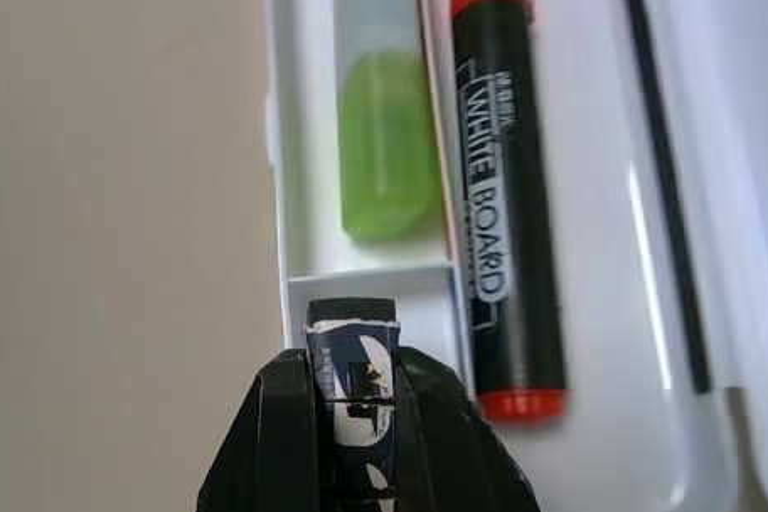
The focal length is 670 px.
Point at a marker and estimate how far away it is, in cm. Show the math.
Position in the image: (517, 359)
Opposite edges: (464, 179), (543, 172)
Size in the image = sqrt((543 - 464)**2 + (179 - 172)**2) = 79 px
Physical size ~ 1.6 cm
Distance from the camera = focal length * physical size / size in the image = 670 * 1.6 / 79 = 13.6 cm
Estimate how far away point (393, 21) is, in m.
0.14
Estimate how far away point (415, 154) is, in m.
0.14
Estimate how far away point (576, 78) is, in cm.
15.1
